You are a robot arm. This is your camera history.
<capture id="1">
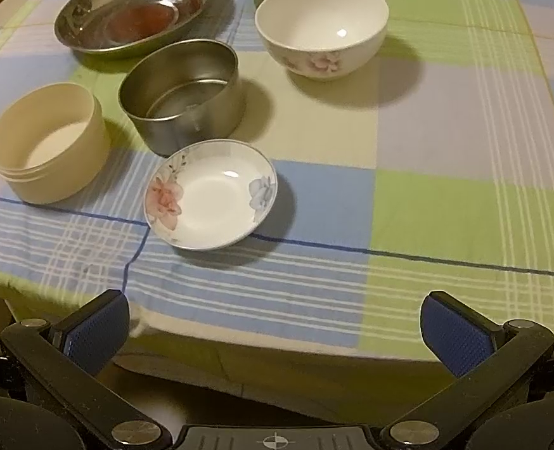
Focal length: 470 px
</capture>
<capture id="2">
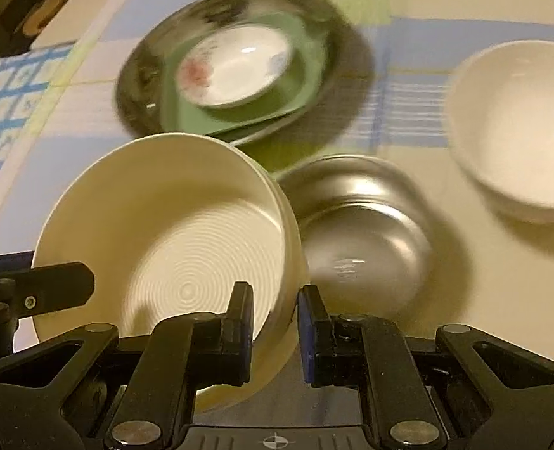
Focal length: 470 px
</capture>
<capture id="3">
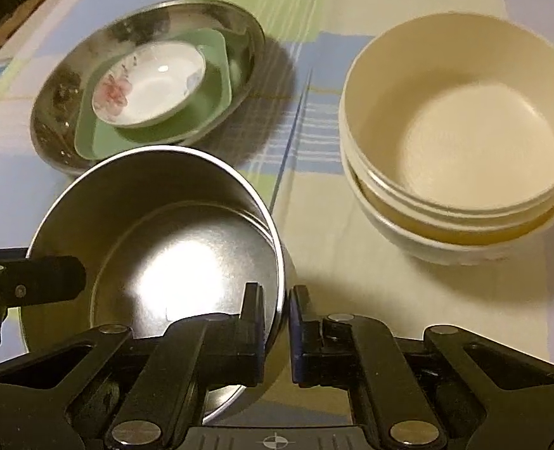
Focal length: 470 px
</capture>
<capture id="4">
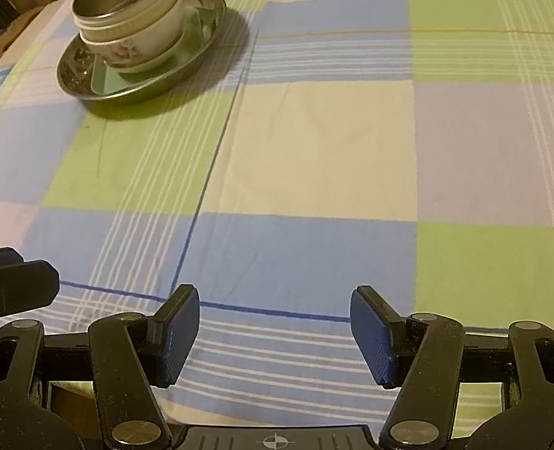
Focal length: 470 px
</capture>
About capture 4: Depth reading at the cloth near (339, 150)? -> 37.4 centimetres from the camera.
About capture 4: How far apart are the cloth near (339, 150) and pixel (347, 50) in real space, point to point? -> It's about 13.0 centimetres.
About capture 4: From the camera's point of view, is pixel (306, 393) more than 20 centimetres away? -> Yes.
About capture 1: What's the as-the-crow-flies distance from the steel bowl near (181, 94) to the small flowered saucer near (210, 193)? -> Close to 13.8 centimetres.
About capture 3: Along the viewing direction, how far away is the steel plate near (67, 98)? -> Looks like 39.3 centimetres.
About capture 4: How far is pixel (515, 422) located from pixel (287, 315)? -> Around 25.4 centimetres, point to point.
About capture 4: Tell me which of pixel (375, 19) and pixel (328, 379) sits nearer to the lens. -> Pixel (328, 379) is closer.
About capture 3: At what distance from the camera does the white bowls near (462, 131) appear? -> That's 24.2 centimetres.
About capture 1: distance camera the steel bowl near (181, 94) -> Maybe 45.6 centimetres.
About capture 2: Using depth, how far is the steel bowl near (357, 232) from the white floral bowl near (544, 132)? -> Around 14.1 centimetres.
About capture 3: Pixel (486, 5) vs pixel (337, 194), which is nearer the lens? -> pixel (337, 194)
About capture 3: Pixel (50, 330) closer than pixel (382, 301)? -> Yes.
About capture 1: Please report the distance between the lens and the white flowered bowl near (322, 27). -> About 44.4 centimetres from the camera.
